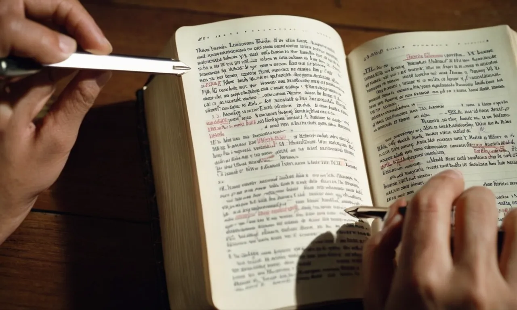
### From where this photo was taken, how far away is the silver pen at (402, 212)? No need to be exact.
0.43 m

